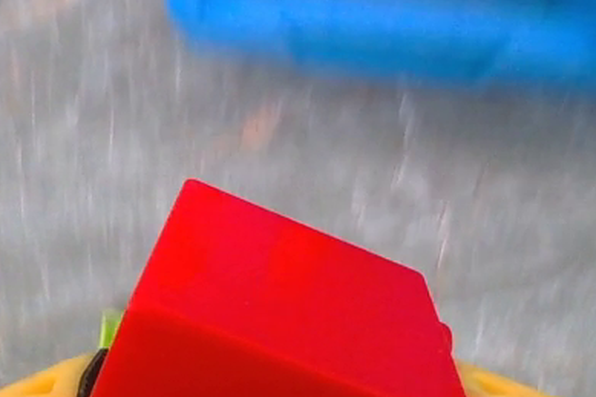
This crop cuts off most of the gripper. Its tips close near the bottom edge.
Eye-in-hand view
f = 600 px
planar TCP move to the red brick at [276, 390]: Left: 0 millimeters; up: 23 millimeters.
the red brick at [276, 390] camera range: 64 millimeters.
